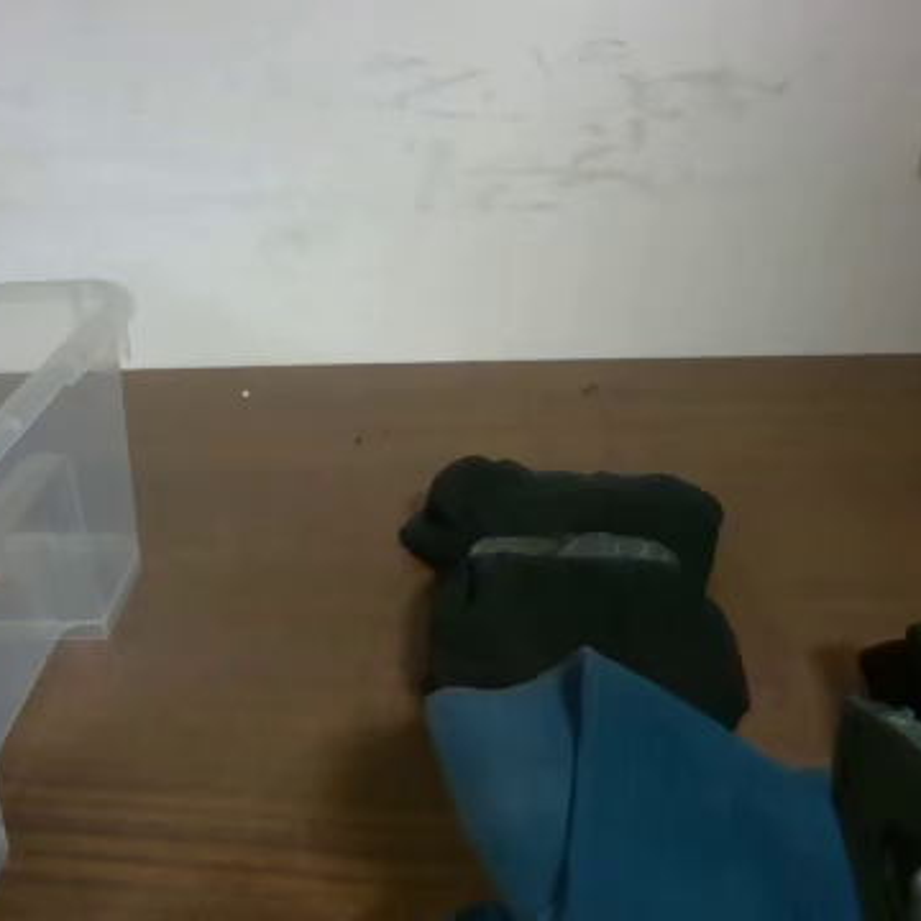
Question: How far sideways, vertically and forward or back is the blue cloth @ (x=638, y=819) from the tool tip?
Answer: 2.6 in right, 3.6 in down, 2.9 in forward

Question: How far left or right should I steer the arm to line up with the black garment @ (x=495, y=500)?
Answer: 2.4 in right

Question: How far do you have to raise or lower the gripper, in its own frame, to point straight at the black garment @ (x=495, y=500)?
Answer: 4.5 in down

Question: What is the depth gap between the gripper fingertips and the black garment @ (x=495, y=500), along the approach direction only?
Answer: 11.3 in

